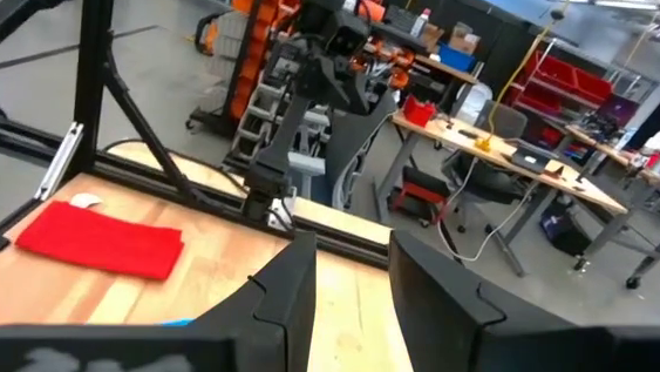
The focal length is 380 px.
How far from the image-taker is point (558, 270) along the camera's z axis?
319.3cm

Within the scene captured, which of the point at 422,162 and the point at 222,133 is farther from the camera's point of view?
the point at 422,162

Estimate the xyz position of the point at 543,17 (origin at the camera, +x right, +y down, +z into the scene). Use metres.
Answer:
(2.525, -2.004, 4.535)

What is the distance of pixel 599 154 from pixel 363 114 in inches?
147.05

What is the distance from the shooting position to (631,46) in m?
4.487

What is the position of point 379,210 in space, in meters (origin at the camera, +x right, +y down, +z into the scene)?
(0.360, 0.181, 2.834)

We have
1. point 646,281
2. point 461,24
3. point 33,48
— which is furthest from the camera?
point 461,24

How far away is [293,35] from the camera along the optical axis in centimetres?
55.6

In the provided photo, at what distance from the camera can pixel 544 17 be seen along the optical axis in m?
4.535

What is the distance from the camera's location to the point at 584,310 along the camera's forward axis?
2.788 m

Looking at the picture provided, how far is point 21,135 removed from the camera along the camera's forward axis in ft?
2.402

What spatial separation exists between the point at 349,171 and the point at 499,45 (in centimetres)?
376.2

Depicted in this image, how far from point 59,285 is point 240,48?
7.342 ft

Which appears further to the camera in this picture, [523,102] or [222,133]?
[523,102]

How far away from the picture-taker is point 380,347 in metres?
0.670

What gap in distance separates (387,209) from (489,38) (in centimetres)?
284.7

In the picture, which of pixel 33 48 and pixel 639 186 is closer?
pixel 33 48

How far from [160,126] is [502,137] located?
8.040ft

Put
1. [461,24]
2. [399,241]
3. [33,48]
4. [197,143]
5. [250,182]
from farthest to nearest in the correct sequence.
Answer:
[461,24] → [33,48] → [197,143] → [250,182] → [399,241]

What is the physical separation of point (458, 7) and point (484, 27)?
38.7 cm

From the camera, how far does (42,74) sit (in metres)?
2.654

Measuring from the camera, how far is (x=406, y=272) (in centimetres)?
8.9

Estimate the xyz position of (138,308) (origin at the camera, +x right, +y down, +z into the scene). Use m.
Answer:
(-0.282, 0.179, 0.546)
